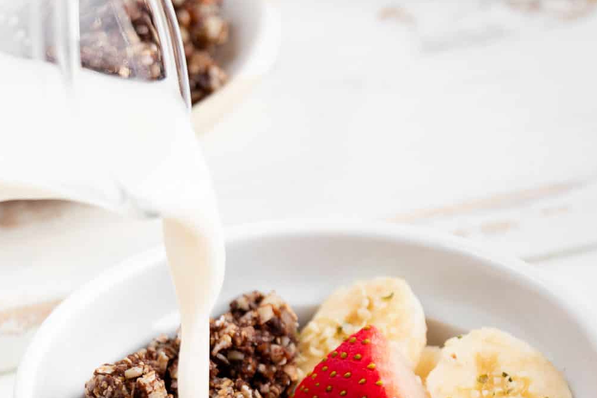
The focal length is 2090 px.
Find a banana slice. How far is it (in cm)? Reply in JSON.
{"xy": [495, 376], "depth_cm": 43.3}
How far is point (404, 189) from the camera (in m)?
0.551
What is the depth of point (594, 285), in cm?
52.7
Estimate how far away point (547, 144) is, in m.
0.568
